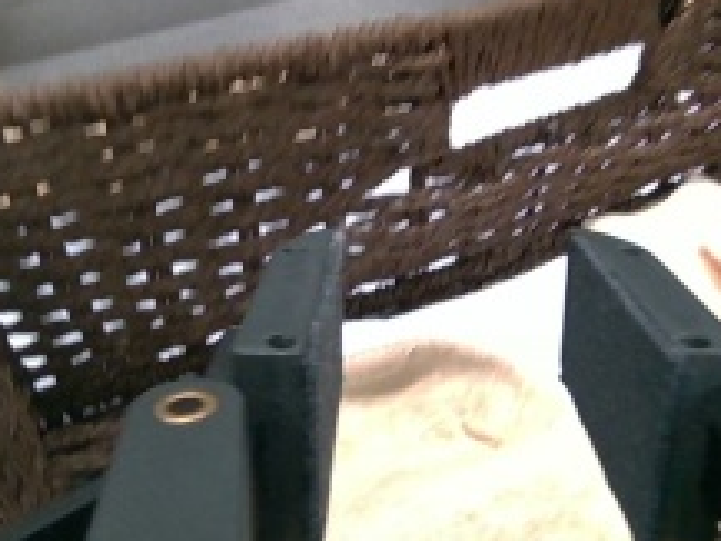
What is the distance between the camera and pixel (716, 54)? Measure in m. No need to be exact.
Somewhere near 0.25m.
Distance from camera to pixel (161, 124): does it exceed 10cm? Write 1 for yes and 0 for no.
1
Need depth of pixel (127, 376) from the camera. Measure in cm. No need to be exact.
It's roughly 24cm from the lens.
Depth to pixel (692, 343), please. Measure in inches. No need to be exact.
About 3in from the camera.
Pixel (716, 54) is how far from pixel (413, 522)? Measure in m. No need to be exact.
Estimated: 0.19m.
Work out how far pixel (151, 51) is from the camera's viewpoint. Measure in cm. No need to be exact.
About 153cm.
